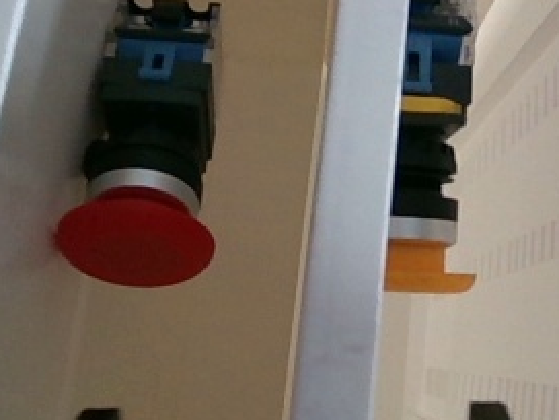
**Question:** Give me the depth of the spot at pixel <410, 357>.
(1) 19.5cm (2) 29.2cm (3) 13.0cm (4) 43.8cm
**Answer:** (4)

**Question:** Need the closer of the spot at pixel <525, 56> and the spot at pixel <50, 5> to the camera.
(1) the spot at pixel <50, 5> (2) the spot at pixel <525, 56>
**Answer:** (1)

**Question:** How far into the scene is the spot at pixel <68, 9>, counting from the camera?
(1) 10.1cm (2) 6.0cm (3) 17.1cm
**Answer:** (3)

